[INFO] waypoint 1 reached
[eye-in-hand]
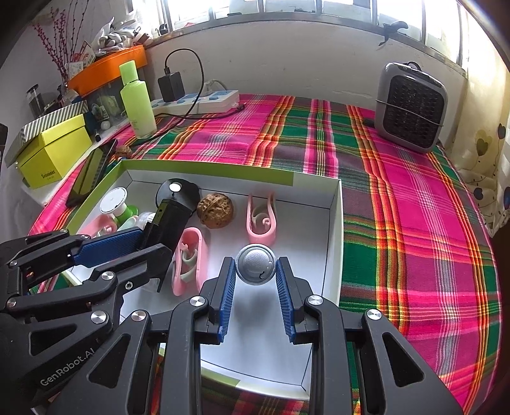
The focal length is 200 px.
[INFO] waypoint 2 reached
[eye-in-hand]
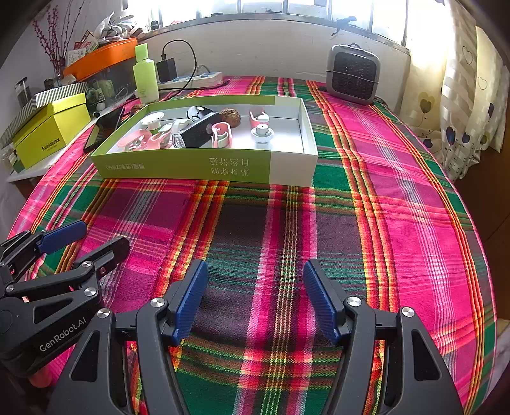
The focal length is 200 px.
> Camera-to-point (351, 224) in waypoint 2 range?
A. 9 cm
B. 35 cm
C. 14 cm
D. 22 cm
C
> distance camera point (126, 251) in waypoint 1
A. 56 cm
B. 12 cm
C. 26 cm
B
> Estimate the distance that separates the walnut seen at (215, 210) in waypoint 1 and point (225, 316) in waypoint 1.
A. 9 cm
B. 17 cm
A
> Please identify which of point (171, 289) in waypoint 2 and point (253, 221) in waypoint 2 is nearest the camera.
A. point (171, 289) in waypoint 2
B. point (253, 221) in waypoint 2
A
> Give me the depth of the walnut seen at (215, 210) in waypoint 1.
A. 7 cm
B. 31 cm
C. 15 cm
C
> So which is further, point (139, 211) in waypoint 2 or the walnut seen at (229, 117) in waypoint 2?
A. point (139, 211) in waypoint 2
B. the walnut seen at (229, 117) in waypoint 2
B
